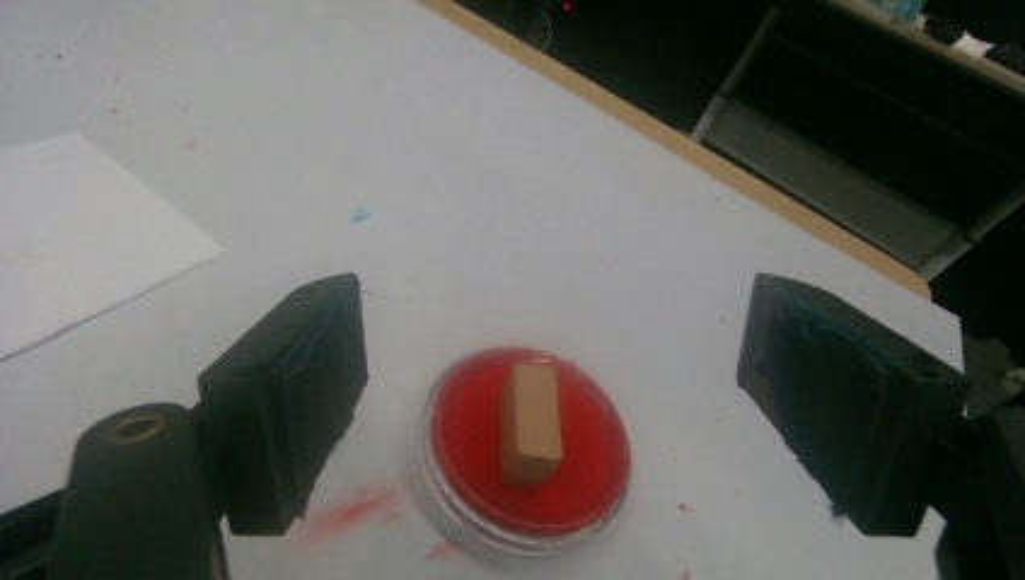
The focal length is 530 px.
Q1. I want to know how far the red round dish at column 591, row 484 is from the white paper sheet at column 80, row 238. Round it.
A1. About 9 inches.

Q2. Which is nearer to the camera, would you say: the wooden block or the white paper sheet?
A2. The wooden block.

